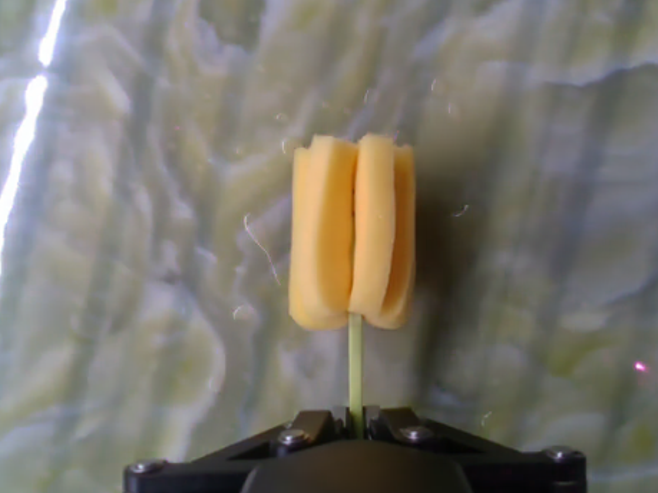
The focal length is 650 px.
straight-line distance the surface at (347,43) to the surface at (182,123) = 8.2 centimetres
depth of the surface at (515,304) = 28.0 centimetres
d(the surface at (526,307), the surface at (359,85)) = 12.2 centimetres
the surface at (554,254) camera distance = 27.7 centimetres
